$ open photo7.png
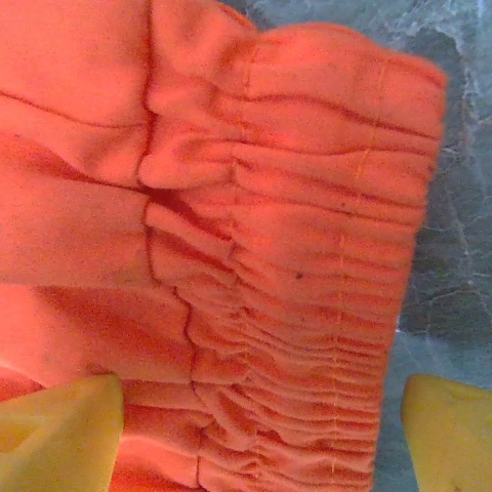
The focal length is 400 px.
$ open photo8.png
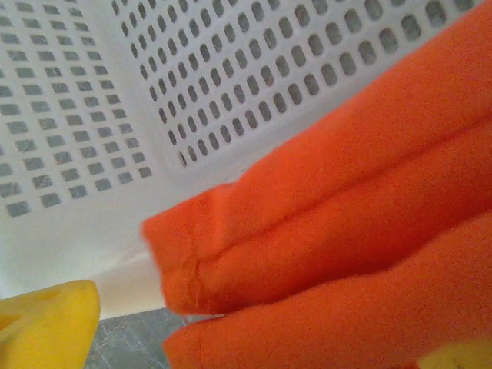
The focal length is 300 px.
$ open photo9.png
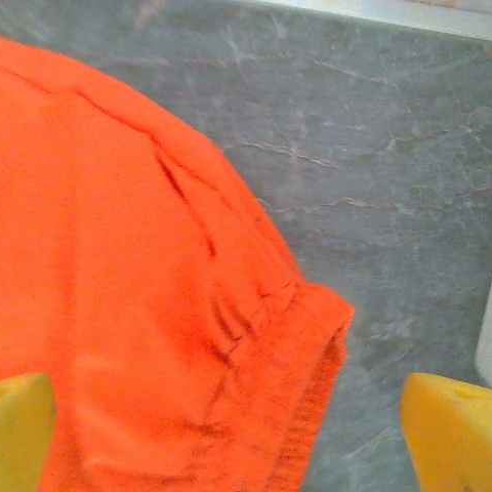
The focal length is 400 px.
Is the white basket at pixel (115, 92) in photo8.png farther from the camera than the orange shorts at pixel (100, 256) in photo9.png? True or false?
False.
